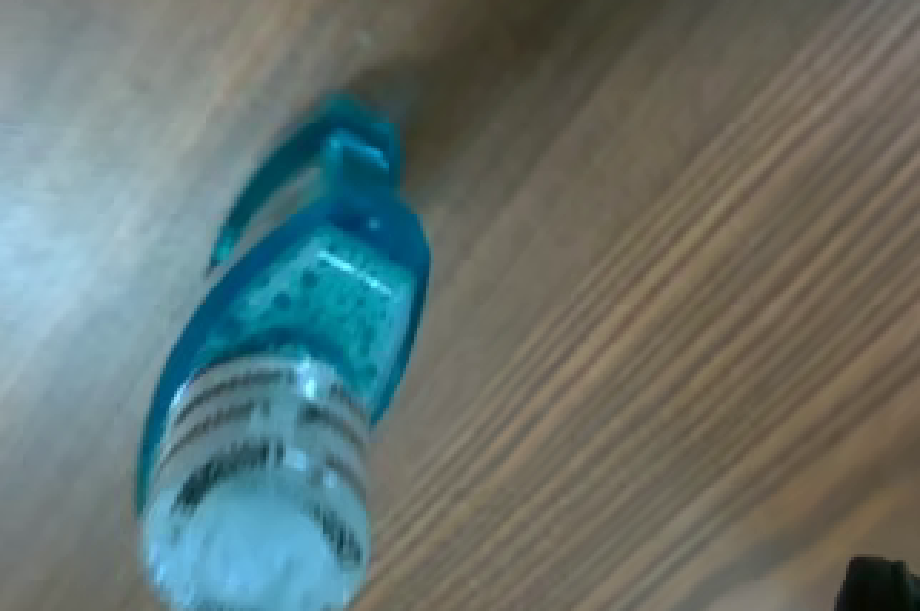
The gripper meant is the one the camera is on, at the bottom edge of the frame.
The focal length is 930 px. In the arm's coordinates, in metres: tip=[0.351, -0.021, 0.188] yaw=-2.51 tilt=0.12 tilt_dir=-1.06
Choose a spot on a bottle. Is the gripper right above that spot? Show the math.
Bottle: pixel (284, 369)
Spot straight below the gripper: (379, 343)
Gap right in the image ~ -0.014 m
Gap up in the image ~ 0.003 m
Image right, in the arm's axes = (cos(yaw), sin(yaw)) = (cos(-2.51), sin(-2.51)) = (-0.807, -0.590)
Image up, in the arm's axes = (-sin(yaw), cos(yaw)) = (0.590, -0.807)
Move = gap right * image right + gap up * image up = -0.014 * (-0.807, -0.590) + 0.003 * (0.590, -0.807) = (0.013, 0.006) m
Goal = tip + move = (0.351, -0.021) + (0.013, 0.006) = (0.364, -0.015) m
Distance to move = sqrt(0.013**2 + 0.006**2) = 0.014 m
Lined up (within 0.02 m)? 0.014 < 0.02, so yes
